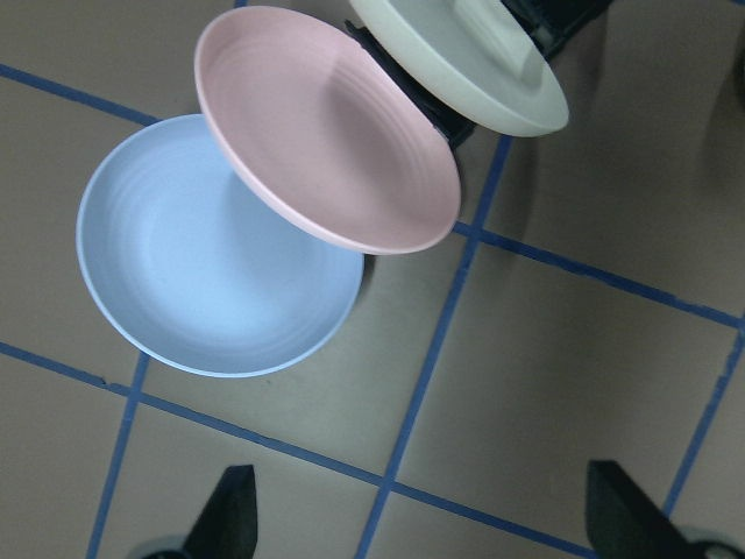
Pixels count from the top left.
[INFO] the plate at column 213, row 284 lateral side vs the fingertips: left
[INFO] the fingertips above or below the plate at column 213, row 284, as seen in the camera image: below
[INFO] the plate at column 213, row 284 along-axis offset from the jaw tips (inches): 11
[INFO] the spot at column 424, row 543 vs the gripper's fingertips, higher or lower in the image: lower
